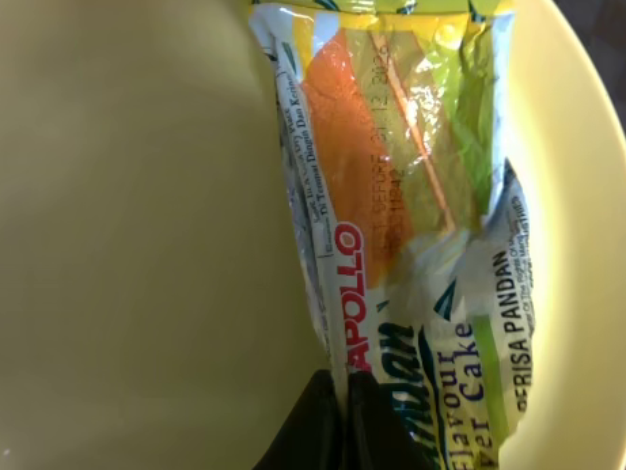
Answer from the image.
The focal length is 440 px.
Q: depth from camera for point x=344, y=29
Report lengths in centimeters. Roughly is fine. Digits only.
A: 9
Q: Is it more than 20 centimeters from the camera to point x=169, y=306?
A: No.
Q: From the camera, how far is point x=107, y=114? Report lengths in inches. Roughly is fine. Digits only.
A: 4
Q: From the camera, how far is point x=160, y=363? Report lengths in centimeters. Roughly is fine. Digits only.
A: 10
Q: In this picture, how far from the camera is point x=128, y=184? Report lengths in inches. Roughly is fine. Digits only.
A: 4
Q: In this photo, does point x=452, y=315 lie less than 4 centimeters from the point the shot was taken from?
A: No.
